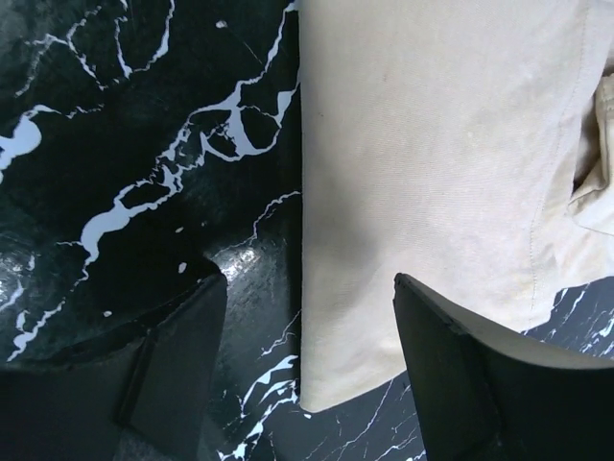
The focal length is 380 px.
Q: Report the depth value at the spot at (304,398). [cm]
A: 19
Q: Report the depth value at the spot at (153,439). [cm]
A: 8
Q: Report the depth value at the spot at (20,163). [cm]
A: 11
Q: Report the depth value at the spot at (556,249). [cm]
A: 27
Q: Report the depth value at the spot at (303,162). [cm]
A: 15
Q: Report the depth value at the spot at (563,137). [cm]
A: 21
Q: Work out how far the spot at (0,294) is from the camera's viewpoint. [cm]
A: 12
